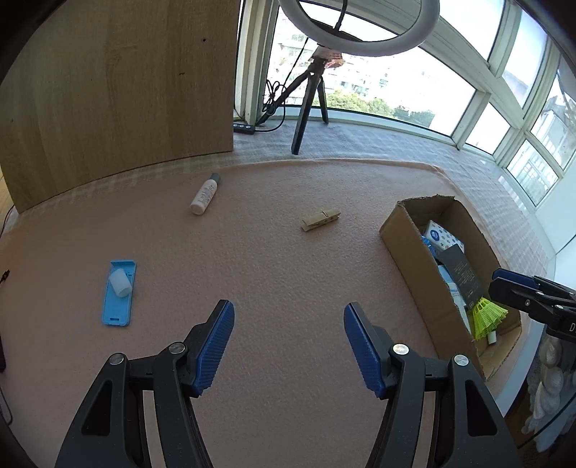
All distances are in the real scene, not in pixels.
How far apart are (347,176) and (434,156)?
18.51 inches

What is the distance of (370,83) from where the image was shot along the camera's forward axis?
0.52m

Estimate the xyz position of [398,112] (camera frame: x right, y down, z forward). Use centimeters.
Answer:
(40.1, -47.8, 63.7)

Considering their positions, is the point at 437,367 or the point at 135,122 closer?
the point at 437,367

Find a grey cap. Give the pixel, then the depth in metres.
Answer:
(215, 178), 0.316 metres

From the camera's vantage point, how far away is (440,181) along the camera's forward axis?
0.48 metres

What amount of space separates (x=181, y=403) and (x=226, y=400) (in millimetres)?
168

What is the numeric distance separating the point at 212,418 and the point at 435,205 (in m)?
0.45

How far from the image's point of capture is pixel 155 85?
246mm

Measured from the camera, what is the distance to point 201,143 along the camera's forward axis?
35.5cm

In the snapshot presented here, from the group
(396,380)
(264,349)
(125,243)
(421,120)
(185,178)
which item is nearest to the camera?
(396,380)

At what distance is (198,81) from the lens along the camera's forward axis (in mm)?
270

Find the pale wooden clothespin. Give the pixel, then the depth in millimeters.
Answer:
(321, 219), 306 millimeters

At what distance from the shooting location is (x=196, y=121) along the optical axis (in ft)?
1.05

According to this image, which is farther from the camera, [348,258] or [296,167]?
[296,167]

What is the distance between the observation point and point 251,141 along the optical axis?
422mm

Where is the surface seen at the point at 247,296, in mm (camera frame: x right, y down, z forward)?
(-45, 59, 240)

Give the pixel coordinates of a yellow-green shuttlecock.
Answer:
(488, 315)

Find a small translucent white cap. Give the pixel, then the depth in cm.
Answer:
[120,283], 20.2 cm

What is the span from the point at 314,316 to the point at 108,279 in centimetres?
25.1

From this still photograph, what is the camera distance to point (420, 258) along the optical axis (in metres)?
0.25
